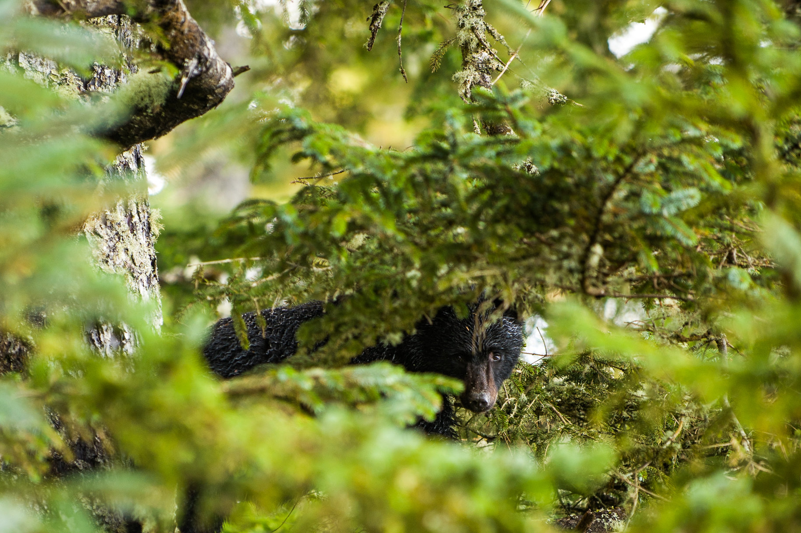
Does the black bear at (419, 350) measure less than 0.19 meters from side to side? (Y/N)
Answer: N
